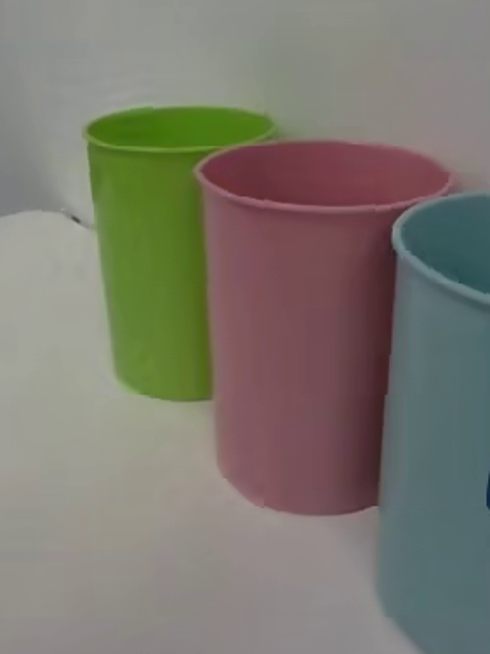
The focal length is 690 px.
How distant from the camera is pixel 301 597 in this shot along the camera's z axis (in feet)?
1.368

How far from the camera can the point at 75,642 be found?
1.270ft

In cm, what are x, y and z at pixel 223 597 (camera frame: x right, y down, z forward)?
(-1.3, 16.1, 41.6)

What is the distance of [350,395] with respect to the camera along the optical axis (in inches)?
16.77

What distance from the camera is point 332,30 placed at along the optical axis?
52.4cm

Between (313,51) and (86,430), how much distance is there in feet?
1.182

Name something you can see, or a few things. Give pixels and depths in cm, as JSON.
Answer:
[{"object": "lime green bin", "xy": [158, 251], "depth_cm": 52.8}, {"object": "pink bin", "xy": [306, 319], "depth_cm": 40.0}]

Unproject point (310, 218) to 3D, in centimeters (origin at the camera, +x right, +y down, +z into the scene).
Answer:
(3.5, -5.9, 36.6)

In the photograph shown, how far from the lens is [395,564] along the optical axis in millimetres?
386

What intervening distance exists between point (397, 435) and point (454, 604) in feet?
0.292

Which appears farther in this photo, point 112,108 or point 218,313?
point 112,108

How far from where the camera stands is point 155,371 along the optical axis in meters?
0.589

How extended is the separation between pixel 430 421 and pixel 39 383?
0.402m

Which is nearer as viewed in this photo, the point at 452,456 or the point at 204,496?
the point at 452,456

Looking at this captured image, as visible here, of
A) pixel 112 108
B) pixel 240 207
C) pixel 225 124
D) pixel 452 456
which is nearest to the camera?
pixel 452 456

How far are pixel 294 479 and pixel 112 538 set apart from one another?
0.126m

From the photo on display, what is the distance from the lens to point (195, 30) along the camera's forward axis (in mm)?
654

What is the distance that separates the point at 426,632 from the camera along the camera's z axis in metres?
0.377
